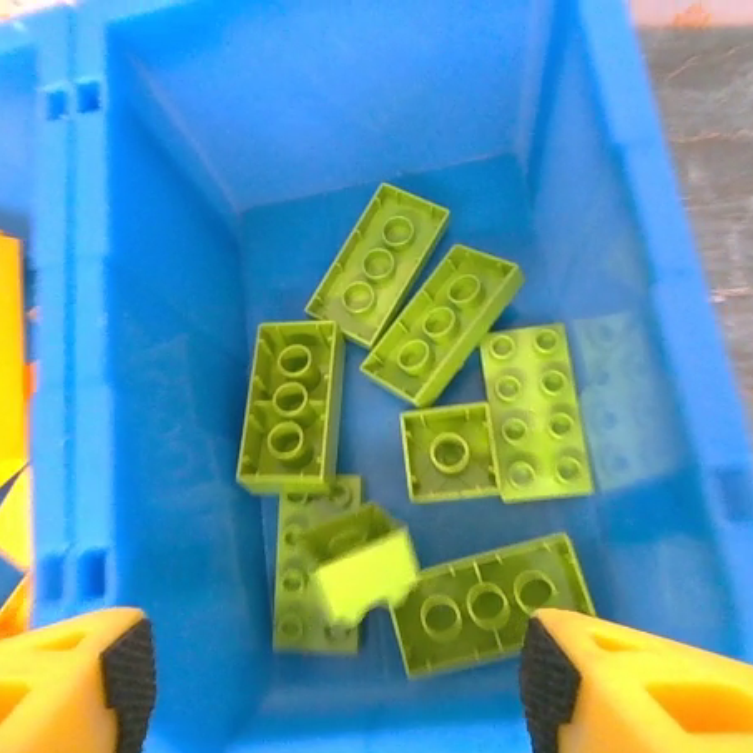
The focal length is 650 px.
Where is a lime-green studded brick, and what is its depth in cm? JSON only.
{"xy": [467, 610], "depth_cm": 21.6}
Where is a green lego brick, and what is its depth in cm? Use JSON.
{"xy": [389, 245], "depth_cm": 26.1}
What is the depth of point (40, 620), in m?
0.153
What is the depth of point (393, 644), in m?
0.234
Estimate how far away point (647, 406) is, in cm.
15.9
